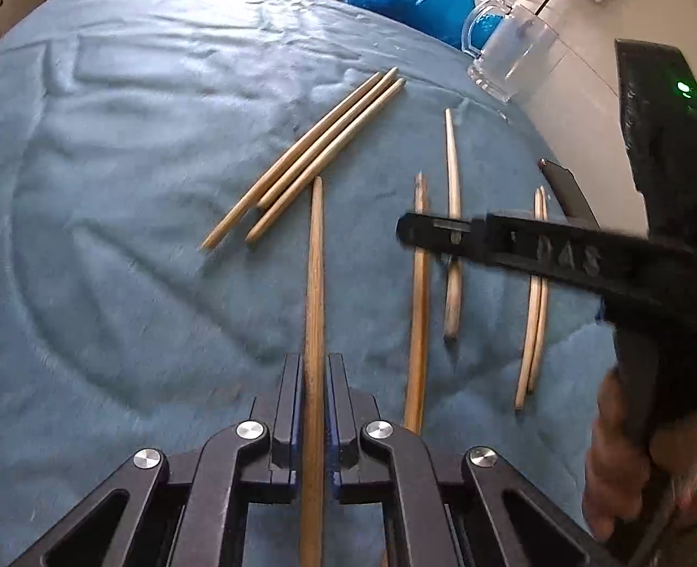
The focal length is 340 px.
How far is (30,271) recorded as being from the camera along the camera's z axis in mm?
92

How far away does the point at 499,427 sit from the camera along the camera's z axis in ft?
0.516

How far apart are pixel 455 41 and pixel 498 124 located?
347 mm

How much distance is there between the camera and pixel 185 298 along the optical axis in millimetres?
120

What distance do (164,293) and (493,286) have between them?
187mm

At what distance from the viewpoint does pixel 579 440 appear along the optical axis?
182 mm

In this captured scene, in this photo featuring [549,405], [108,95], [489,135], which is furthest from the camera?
[489,135]

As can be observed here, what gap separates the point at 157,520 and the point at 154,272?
0.315ft

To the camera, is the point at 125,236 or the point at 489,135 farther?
the point at 489,135

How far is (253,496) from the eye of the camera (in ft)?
0.222

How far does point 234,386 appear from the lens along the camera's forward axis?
11.5 cm

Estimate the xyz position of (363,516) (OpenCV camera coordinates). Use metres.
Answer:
(0.009, 0.093, 0.111)

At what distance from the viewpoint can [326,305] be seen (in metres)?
0.146

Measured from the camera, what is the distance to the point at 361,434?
0.079 m

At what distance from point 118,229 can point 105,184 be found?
2.9 cm

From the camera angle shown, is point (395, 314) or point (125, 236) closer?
point (125, 236)

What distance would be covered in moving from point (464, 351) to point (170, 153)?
184 mm

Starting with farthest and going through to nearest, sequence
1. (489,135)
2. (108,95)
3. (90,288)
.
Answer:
1. (489,135)
2. (108,95)
3. (90,288)

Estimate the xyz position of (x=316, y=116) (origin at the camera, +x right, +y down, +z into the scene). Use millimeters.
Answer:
(-19, -111, 203)

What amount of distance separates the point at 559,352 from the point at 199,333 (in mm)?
235

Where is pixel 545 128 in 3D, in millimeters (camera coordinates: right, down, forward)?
(397, -298, 528)

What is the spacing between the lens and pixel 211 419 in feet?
0.348
